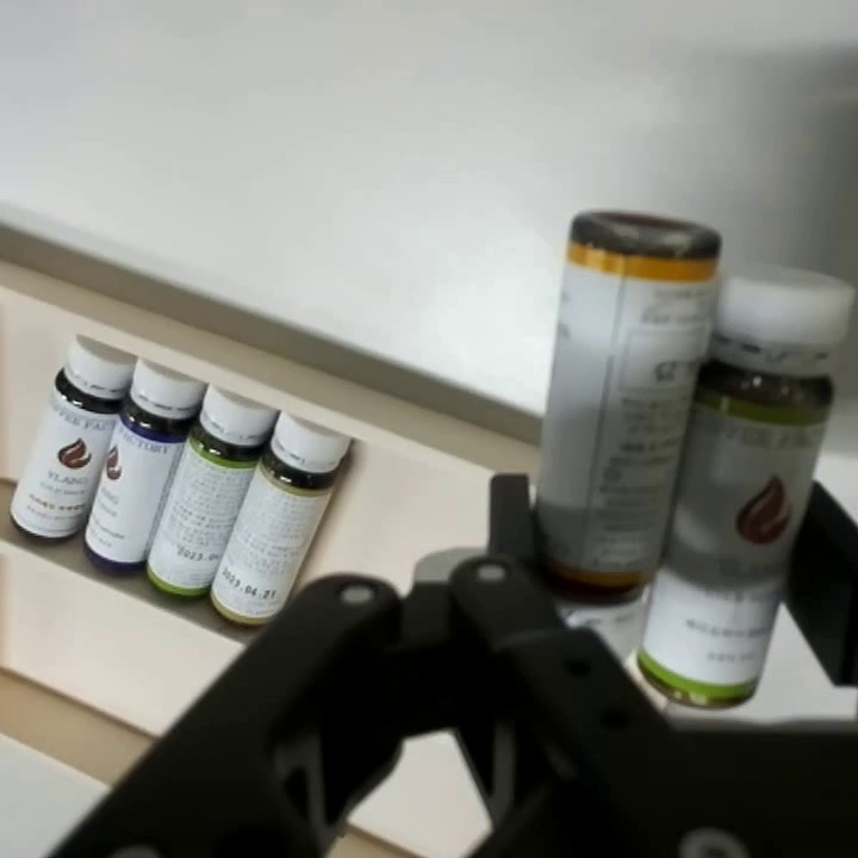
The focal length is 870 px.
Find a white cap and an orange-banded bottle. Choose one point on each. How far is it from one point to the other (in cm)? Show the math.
White cap: at (784, 305), depth ~ 13.8 cm
Orange-banded bottle: at (641, 260), depth ~ 13.0 cm
Offset across the image ~ 2.4 cm
Depth offset = 13.8 - 13.0 = 0.8 cm
Distance = sqrt(offset across the image**2 + depth offset**2) = sqrt(2.4**2 + 0.8**2) = 2.5 cm
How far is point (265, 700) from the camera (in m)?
0.096
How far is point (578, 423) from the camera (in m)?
0.140
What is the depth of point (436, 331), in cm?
25.1
